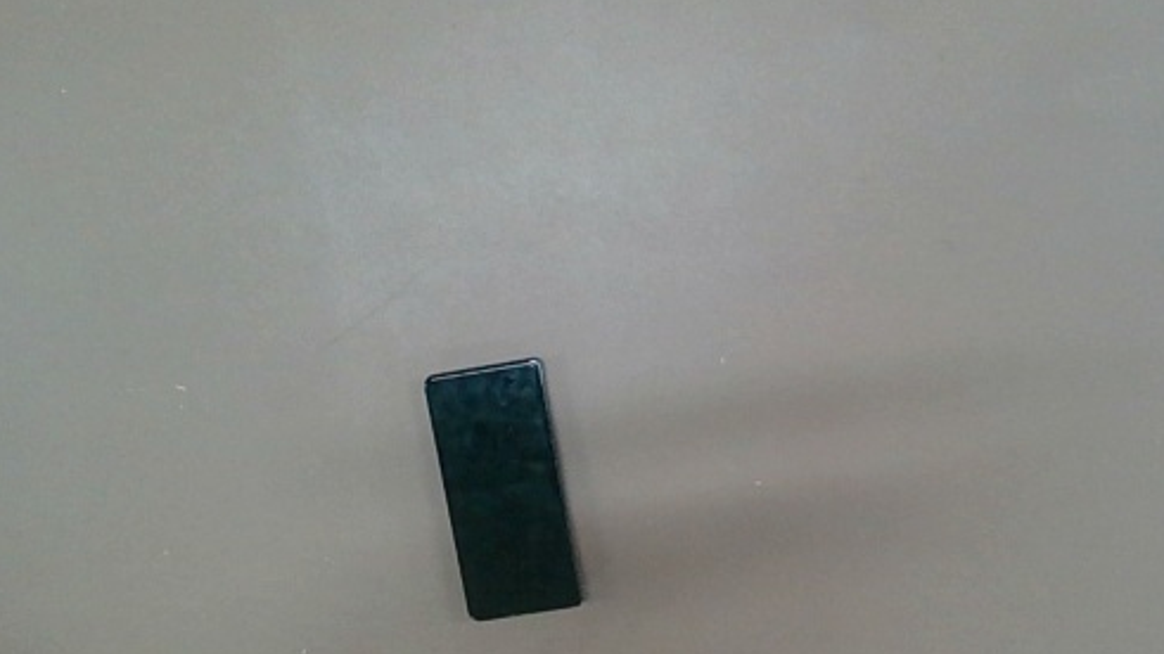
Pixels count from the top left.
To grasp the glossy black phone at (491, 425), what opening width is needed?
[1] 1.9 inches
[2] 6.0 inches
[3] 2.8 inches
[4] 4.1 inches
[3] 2.8 inches
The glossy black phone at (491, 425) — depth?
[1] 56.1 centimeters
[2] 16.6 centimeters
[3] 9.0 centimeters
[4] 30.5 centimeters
[1] 56.1 centimeters
